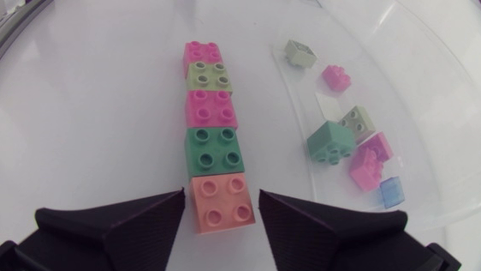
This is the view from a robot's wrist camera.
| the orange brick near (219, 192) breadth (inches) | 1.2 |
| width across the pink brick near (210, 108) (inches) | 1.3 |
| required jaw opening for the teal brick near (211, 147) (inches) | 1.3 |
